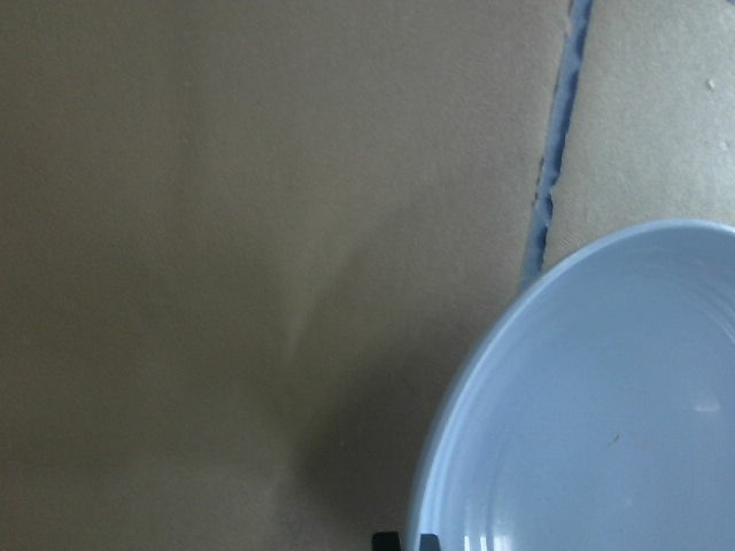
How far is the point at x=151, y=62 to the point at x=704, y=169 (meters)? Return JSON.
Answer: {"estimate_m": 0.228}
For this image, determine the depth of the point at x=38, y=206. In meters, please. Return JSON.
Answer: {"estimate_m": 0.137}
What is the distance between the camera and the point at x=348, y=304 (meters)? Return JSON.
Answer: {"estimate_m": 0.174}
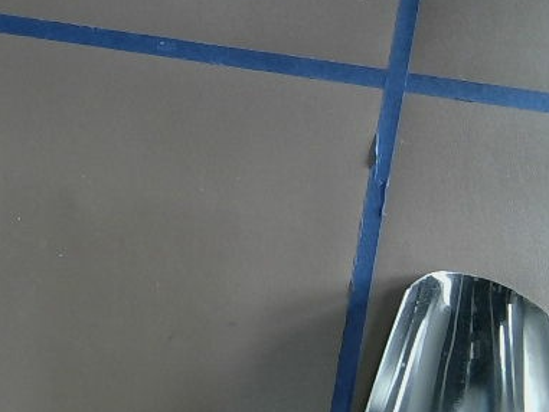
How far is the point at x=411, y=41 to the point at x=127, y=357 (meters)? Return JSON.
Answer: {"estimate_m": 0.224}
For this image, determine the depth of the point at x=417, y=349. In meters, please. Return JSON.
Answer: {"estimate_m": 0.335}
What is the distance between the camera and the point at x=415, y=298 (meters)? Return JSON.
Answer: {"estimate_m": 0.341}
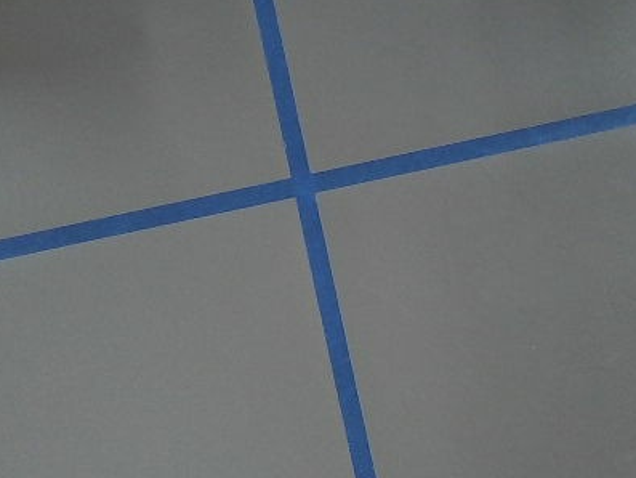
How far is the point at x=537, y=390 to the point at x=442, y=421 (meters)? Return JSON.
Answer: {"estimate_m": 0.049}
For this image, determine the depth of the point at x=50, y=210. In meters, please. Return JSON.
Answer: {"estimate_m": 0.370}
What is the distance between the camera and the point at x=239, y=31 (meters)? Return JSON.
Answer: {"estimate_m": 0.378}
